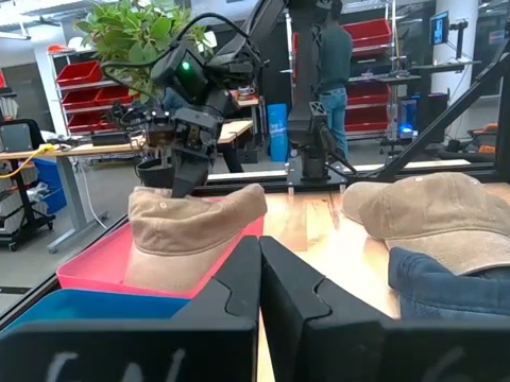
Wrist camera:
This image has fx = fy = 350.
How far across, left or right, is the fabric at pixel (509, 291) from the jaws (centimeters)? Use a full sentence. The lateral offset of the fabric at pixel (509, 291) from the gripper fingertips is 22.1 cm right.
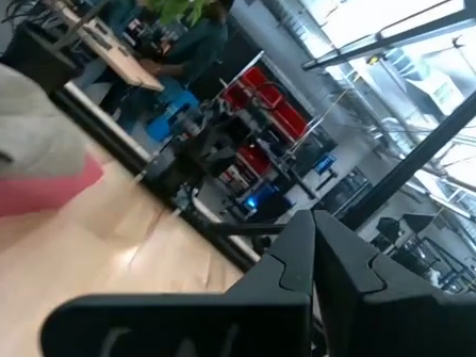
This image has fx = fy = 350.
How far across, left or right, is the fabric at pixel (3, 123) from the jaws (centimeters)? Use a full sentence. The lateral offset of the fabric at pixel (3, 123) from the gripper fingertips is 27.0 cm left.
